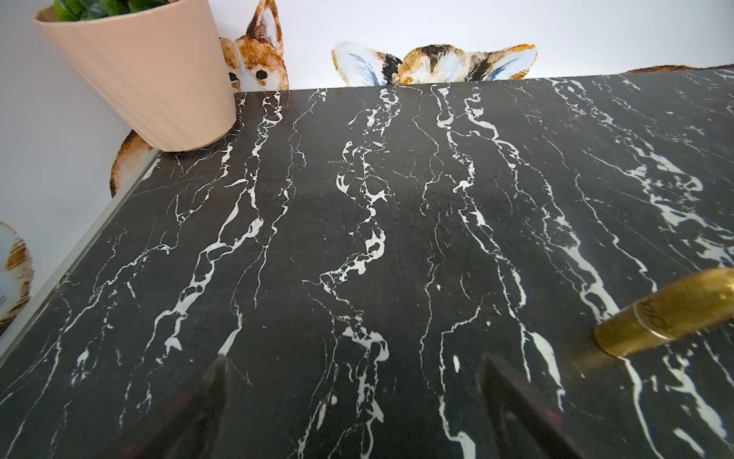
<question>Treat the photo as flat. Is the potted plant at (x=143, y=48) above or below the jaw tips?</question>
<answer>above</answer>
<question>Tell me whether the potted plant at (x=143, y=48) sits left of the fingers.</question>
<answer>yes</answer>
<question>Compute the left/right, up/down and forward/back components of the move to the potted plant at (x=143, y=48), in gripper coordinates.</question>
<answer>17.6 centimetres left / 11.4 centimetres up / 18.6 centimetres forward</answer>
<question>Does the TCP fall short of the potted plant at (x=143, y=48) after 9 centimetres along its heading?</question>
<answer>yes</answer>
